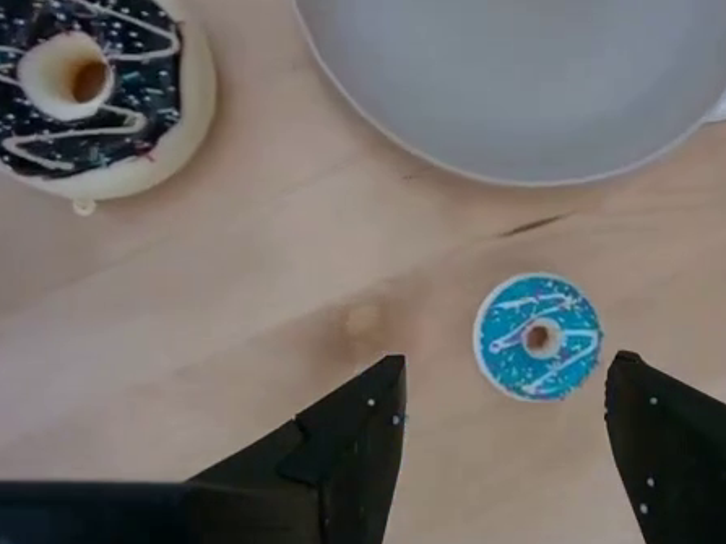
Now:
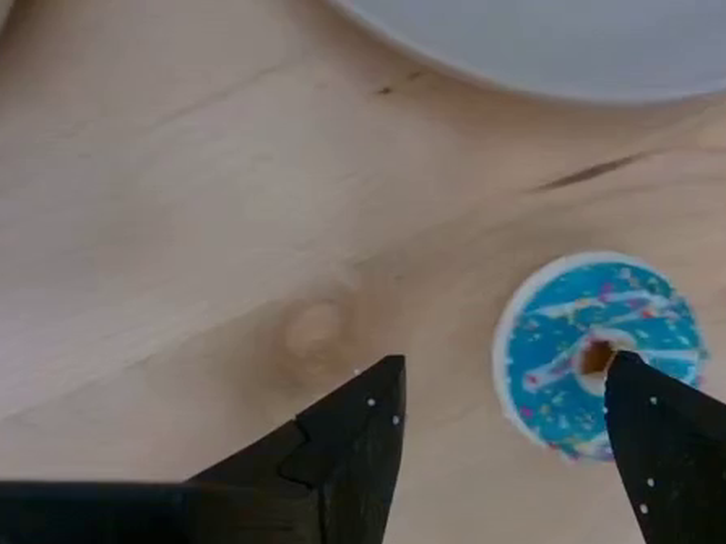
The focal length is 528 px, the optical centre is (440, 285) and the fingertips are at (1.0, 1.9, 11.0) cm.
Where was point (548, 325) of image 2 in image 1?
[503, 313]
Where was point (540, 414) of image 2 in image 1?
[500, 367]
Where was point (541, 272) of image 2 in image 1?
[502, 284]
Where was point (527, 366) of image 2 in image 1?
[492, 338]
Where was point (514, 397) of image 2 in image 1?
[484, 356]
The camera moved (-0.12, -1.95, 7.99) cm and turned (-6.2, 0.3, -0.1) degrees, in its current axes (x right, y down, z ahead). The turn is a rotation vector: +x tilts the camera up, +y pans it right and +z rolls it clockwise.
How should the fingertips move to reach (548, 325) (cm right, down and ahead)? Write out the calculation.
Same point in image 1: (503, 313)
Lens distortion: small
With the camera's turn undone = (503, 313) rotated by (6.2, -0.3, 0.1) degrees = (500, 256)
Disparity in y = 256 - 325 = -69 px
Pixels from centre = 256 - 285 = -29 px
Depth = (focal length * move down - pixels from centre * move ahead) / disparity = (528 * (-1.95) - (-29) * 7.99) / (-69) = (-1029.6 - (-231.71)) / (-69) = -797.89 / (-69) = 11.6 cm
Right of the camera = (x - centre x) * depth / focal length = (548 - 440) * 11.6 / 528 = 2.4 cm
Down from the camera = (y - centre y) * depth / focal length = (325 - 285) * 11.6 / 528 = 0.9 cm
From the fingertips = (right, down, depth) - fingertips = (2.4, 0.9, 11.6) - (1.0, 1.9, 11.0) = (1.4, -1.0, 0.6) cm
Would the fingertips close on that exact spot? maybe
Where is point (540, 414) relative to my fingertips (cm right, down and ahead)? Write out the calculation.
Same point in image 1: (500, 367)
Lens distortion: small
With the camera's turn undone = (500, 367) rotated by (6.2, -0.3, 0.1) degrees = (496, 309)
Disparity in y = 309 - 414 = -105 px
Pixels from centre = 309 - 285 = 24 px
Depth = (focal length * move down - pixels from centre * move ahead) / disparity = (528 * (-1.95) - 24 * 7.99) / (-105) = (-1029.6 - 191.76) / (-105) = -1221.36 / (-105) = 11.6 cm
Right of the camera = (x - centre x) * depth / focal length = (540 - 440) * 11.6 / 528 = 2.2 cm
Down from the camera = (y - centre y) * depth / focal length = (414 - 285) * 11.6 / 528 = 2.8 cm
From the fingertips = (right, down, depth) - fingertips = (2.2, 2.8, 11.6) - (1.0, 1.9, 11.0) = (1.2, 0.9, 0.6) cm
Would the fingertips close on that exact spot? maybe
